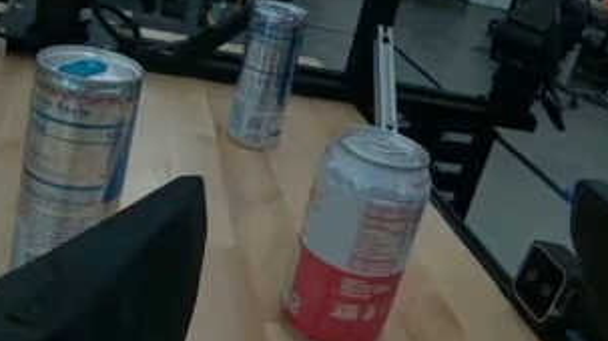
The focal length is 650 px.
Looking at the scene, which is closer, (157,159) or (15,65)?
(157,159)

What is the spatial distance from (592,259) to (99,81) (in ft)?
0.896

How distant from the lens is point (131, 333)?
0.261 feet

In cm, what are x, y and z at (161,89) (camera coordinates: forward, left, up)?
(72.1, 15.6, 9.1)

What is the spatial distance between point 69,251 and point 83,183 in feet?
0.889

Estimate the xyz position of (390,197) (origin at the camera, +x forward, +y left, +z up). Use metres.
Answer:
(0.347, -0.046, -0.014)

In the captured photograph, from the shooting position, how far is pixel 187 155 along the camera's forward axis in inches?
23.21

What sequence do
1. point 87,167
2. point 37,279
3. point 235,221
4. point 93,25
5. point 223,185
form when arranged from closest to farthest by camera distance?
point 37,279
point 87,167
point 235,221
point 223,185
point 93,25

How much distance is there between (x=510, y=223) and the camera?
2737mm

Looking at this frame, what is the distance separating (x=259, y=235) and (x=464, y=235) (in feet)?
0.625

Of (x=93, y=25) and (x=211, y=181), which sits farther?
(x=93, y=25)

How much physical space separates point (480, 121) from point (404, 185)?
0.586 m

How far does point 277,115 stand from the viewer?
2.069ft

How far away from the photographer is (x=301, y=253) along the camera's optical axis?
0.384 meters

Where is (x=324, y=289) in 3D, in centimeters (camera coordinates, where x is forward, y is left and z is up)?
(37.5, -1.2, -6.6)

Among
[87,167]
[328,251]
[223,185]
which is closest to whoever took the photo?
[87,167]

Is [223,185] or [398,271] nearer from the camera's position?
[398,271]

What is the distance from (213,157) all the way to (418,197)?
0.931ft

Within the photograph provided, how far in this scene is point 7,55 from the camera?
701 millimetres

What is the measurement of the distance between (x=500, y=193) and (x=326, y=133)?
2.467 m

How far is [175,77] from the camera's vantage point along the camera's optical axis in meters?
0.767

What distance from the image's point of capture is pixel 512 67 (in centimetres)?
90.4

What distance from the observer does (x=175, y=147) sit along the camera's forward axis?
597 mm
